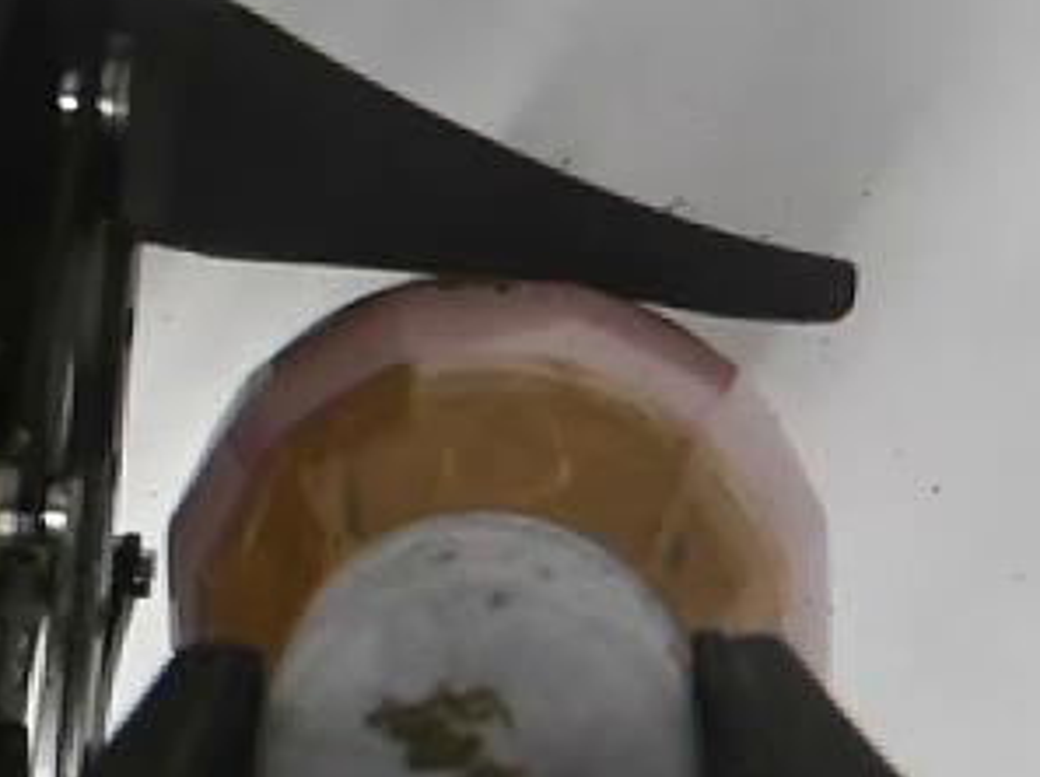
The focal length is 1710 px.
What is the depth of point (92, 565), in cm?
17.4
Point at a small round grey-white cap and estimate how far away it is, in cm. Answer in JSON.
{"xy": [484, 764], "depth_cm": 10.5}
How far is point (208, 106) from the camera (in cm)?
15.2
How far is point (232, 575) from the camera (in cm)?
14.5
